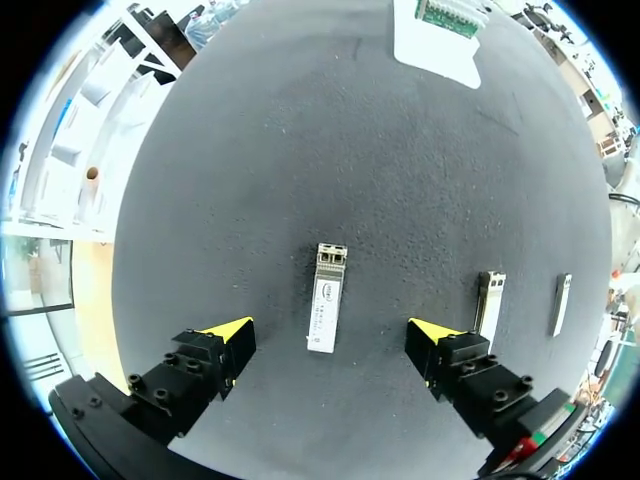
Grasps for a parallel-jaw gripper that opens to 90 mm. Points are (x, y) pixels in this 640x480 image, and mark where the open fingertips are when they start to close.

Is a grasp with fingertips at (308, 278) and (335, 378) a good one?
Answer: No

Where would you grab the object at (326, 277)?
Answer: [[292, 295], [361, 304]]

